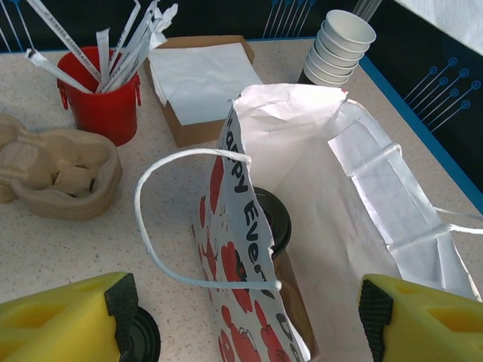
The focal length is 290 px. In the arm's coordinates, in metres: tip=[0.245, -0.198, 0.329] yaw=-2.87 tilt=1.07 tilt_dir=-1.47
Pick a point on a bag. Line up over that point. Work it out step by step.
Bag: at (364, 219)
Going straight down, the gripper lands at: (171, 346)
Offset right in the image ≈ 0.142 m
Offset up in the image ≈ 0.092 m
Image right, in the arm's axes = (cos(yaw), sin(yaw)) = (cos(-2.87), sin(-2.87)) = (-0.963, -0.268)
Image up, in the arm's axes = (-sin(yaw), cos(yaw)) = (0.268, -0.963)
Move = offset right × image right + offset up × image up = 0.142 × (-0.963, -0.268) + 0.092 × (0.268, -0.963) = (-0.112, -0.127) m
Goal = tip + move = (0.245, -0.198) + (-0.112, -0.127) = (0.133, -0.325) m
Distance to move = √((-0.112)² + (-0.127)²) = 0.169 m
Lined up before the move (within 0.02 m)? 0.169 ≥ 0.02, so no
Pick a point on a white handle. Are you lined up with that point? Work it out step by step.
White handle: at (272, 286)
Going straight down, the gripper lands at: (171, 346)
Offset right in the image ≈ 0.030 m
Offset up in the image ≈ 0.014 m
Image right, in the arm's axes = (cos(yaw), sin(yaw)) = (cos(-2.87), sin(-2.87)) = (-0.963, -0.268)
Image up, in the arm's axes = (-sin(yaw), cos(yaw)) = (0.268, -0.963)
Move = offset right × image right + offset up × image up = 0.030 × (-0.963, -0.268) + 0.014 × (0.268, -0.963) = (-0.025, -0.022) m
Goal = tip + move = (0.245, -0.198) + (-0.025, -0.022) = (0.220, -0.220) m
Distance to move = √((-0.025)² + (-0.022)²) = 0.033 m
Lined up (within 0.02 m)? 0.033 ≥ 0.02, so no
